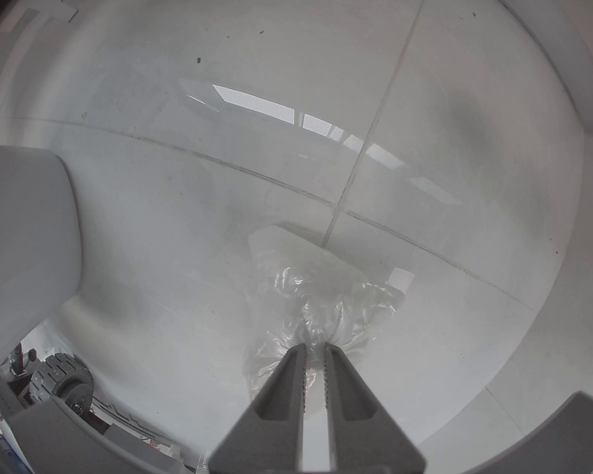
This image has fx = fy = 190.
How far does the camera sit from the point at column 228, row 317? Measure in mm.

Roughly 156 mm.

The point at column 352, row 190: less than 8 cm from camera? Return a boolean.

False

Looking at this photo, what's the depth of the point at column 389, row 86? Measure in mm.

Roughly 115 mm.

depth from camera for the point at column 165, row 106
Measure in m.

Roughly 0.115 m.

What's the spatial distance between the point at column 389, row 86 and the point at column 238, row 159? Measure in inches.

Roughly 5.0 in.

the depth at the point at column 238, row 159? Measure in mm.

Roughly 128 mm.

